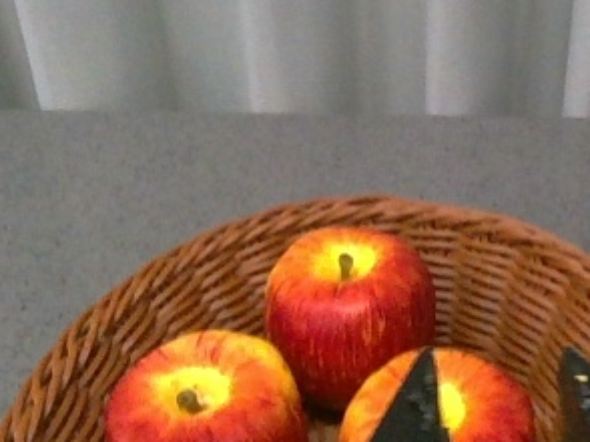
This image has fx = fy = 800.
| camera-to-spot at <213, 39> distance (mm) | 622 |
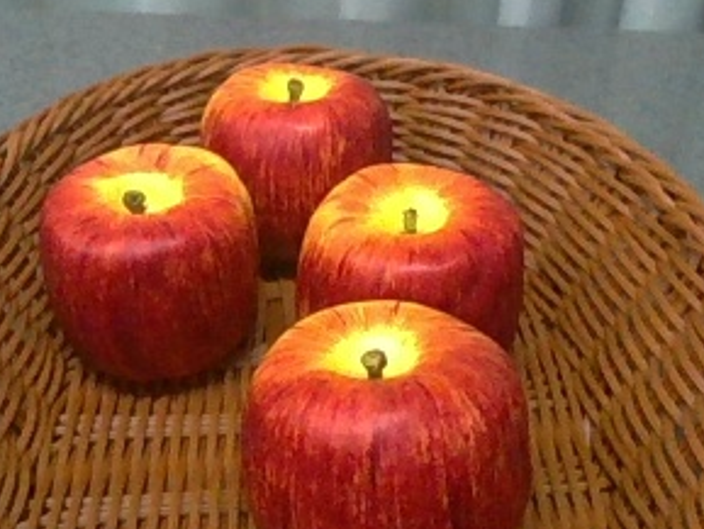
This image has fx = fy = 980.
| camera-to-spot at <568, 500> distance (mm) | 286 |
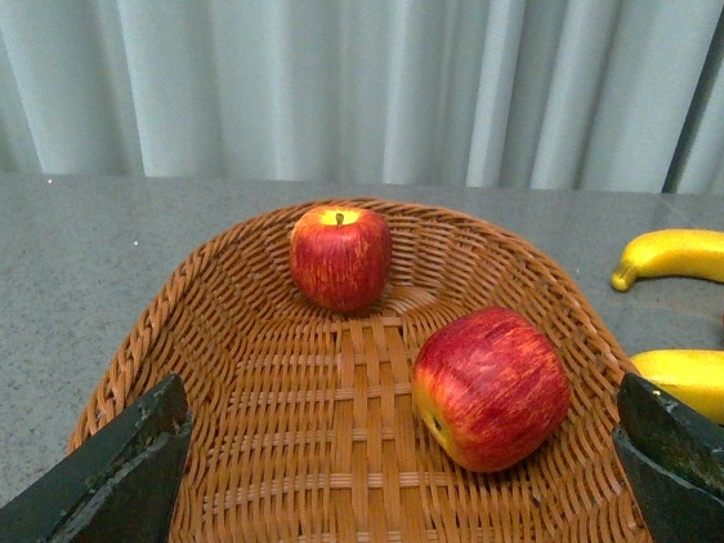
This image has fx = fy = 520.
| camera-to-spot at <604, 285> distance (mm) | 440 |
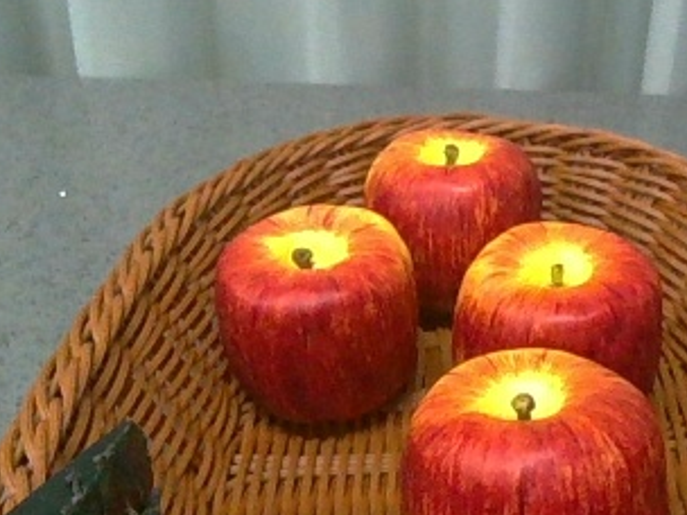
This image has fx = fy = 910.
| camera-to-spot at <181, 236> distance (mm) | 331 |
